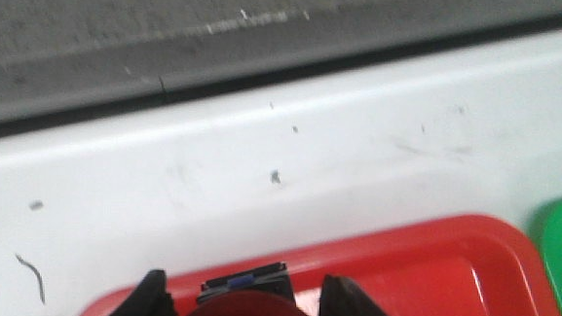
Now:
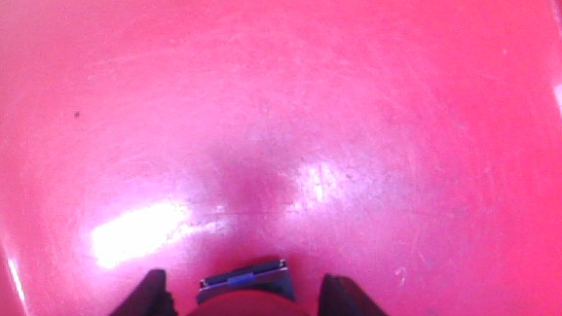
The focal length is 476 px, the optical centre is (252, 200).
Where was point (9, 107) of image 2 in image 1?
out of view
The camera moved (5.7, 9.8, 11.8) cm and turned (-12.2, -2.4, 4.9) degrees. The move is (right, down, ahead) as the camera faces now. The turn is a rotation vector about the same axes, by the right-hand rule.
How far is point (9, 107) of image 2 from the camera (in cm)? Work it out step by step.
Same point in image 1: out of view, so can't triangulate
Depth ≈ 17.6 cm
